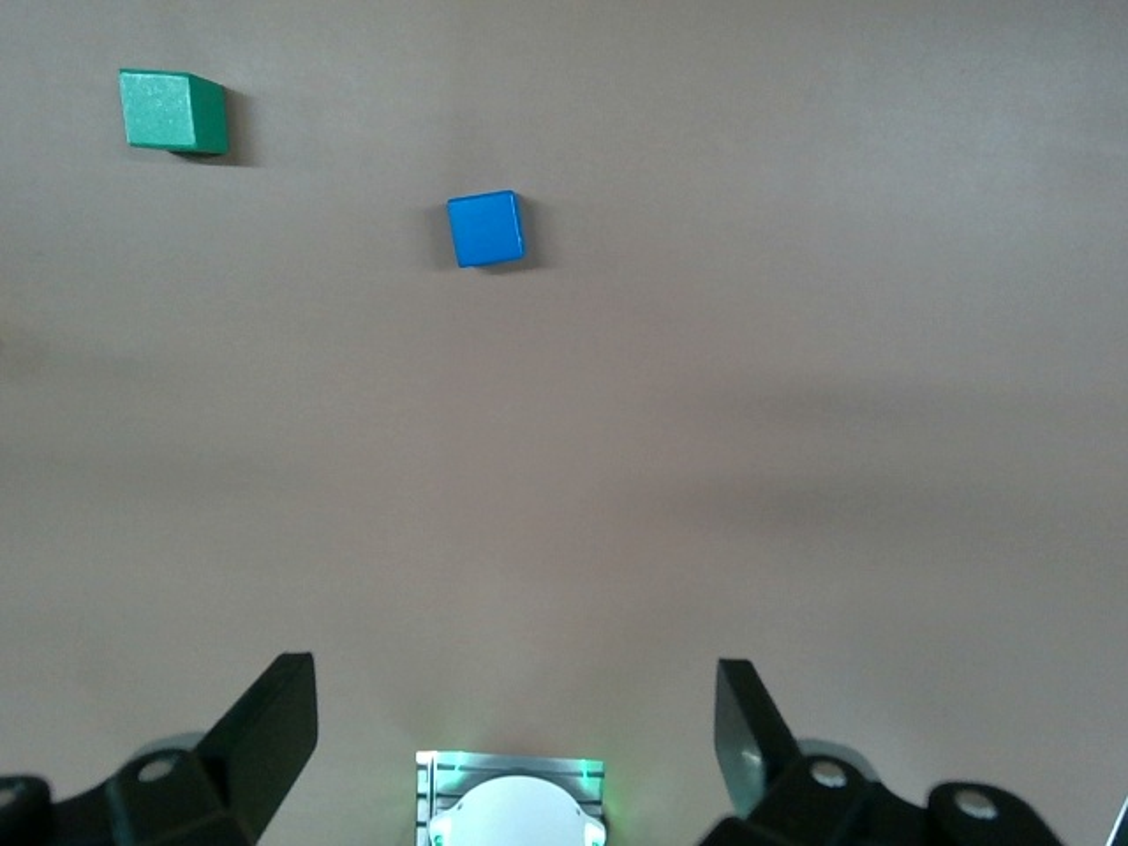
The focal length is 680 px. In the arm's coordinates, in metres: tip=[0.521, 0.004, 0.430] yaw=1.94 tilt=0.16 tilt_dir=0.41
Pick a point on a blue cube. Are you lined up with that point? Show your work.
Blue cube: at (487, 233)
Where the gripper would land: (546, 357)
Gap right in the image ~ -0.041 m
Gap up in the image ~ 0.102 m
Image right, in the arm's axes = (cos(yaw), sin(yaw)) = (cos(1.94), sin(1.94)) = (-0.361, 0.933)
Image up, in the arm's axes = (-sin(yaw), cos(yaw)) = (-0.933, -0.361)
Move = gap right * image right + gap up * image up = -0.041 * (-0.361, 0.933) + 0.102 * (-0.933, -0.361) = (-0.080, -0.075) m
New position = tip + move = (0.521, 0.004) + (-0.080, -0.075) = (0.441, -0.071) m
Distance to move = sqrt((-0.080)**2 + (-0.075)**2) = 0.110 m
Lined up (within 0.02 m)? 0.110 >= 0.02, so no
